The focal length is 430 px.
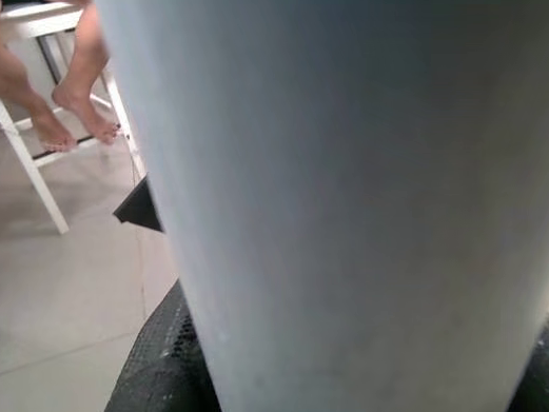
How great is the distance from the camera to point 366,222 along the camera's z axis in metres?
0.047

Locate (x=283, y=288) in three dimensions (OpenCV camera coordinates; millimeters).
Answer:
(1, 10, 54)

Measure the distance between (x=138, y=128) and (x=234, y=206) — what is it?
0.017 m

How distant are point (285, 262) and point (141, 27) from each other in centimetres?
3.1

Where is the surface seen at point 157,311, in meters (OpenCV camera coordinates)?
(-0.020, 0.018, 0.075)

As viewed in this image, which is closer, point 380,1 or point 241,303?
point 380,1

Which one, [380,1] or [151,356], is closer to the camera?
[380,1]

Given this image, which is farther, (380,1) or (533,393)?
(533,393)

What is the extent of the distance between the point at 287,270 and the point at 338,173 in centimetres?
1.5

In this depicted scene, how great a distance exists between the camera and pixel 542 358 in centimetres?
6.2

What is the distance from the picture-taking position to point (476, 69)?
39 mm

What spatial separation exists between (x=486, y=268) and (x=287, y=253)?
0.024 meters

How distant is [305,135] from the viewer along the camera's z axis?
0.044 meters

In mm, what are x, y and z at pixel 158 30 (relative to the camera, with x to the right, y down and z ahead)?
(-12, -19, 45)

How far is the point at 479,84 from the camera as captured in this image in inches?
1.55

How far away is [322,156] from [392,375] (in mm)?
34

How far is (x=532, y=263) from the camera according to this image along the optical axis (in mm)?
52

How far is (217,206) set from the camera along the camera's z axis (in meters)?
0.052

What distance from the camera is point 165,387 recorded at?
0.062 m

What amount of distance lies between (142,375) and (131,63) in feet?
0.140

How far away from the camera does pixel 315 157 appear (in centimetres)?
4.5
